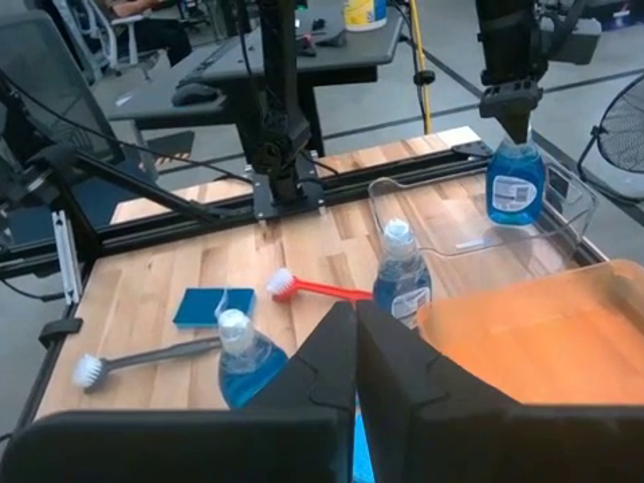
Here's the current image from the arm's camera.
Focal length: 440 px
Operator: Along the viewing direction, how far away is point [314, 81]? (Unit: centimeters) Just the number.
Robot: 99.9
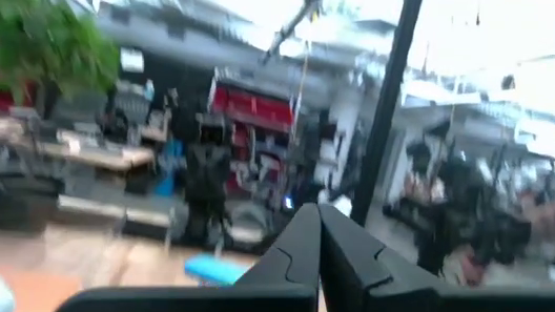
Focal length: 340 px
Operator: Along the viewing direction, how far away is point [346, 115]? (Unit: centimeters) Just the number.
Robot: 477.6
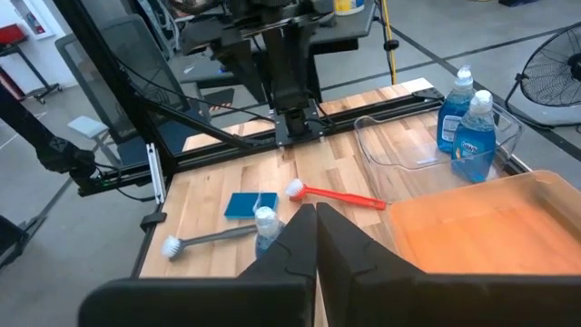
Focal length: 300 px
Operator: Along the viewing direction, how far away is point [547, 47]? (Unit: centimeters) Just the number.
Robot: 164.6
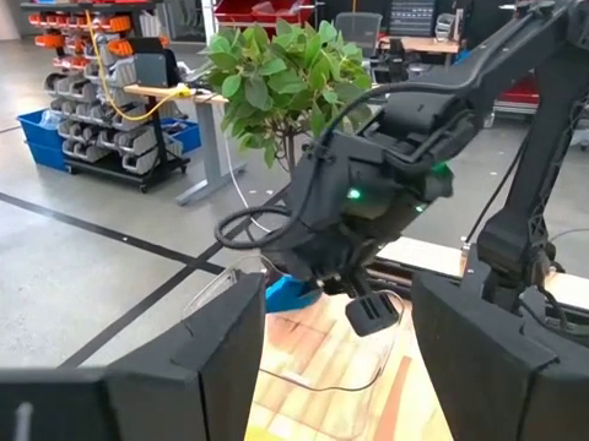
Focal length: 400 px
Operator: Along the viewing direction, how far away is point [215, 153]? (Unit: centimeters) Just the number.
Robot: 294.2
